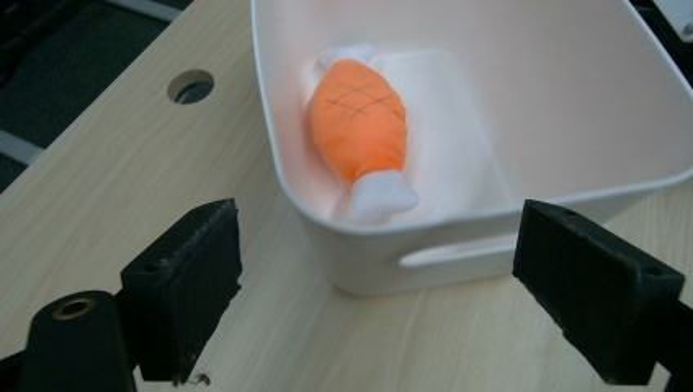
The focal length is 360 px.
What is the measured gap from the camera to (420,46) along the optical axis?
1.184 ft

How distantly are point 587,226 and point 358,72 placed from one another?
0.797 feet

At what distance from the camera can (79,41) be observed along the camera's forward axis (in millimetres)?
1368

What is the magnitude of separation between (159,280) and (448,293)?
235 mm

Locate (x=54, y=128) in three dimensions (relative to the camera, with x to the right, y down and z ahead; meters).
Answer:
(-0.988, -0.231, 1.190)

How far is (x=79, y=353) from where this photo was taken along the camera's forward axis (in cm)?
5.1

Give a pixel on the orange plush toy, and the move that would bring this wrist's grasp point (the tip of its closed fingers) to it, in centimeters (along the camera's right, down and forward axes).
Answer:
(360, 129), offset (0.0, -5.6, 14.8)

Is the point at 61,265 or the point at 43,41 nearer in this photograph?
the point at 61,265

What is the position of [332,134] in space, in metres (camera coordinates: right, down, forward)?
(-0.011, -0.047, 0.269)

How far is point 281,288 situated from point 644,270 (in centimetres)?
23.8

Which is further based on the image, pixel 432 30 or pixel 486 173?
pixel 432 30

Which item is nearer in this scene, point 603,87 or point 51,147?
point 603,87

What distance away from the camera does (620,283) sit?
0.07 m

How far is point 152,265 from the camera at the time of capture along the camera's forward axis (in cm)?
6.5

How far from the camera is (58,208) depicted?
1.022 ft

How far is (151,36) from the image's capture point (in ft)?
4.47

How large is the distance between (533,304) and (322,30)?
298 millimetres

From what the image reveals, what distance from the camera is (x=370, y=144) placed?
26.0cm
